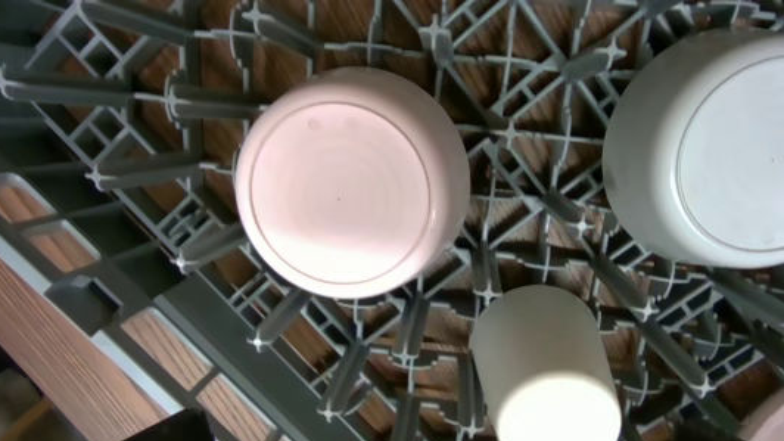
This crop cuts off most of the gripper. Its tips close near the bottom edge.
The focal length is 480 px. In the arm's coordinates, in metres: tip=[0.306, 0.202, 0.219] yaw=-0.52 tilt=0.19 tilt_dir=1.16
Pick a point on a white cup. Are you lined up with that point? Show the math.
White cup: pixel (541, 363)
Going straight down, the gripper lands at: (448, 256)
Gap right in the image ≈ 0.043 m
Gap up in the image ≈ -0.040 m
Image right, in the arm's axes = (cos(yaw), sin(yaw)) = (cos(-0.52), sin(-0.52)) = (0.868, -0.497)
Image up, in the arm's axes = (-sin(yaw), cos(yaw)) = (0.497, 0.868)
Move = gap right × image right + gap up × image up = 0.043 × (0.868, -0.497) + (-0.040) × (0.497, 0.868) = (0.017, -0.056) m
Goal = tip + move = (0.306, 0.202) + (0.017, -0.056) = (0.323, 0.146) m
Distance to move = √(0.017² + (-0.056)²) = 0.059 m
Lined up (within 0.02 m)? 0.059 ≥ 0.02, so no
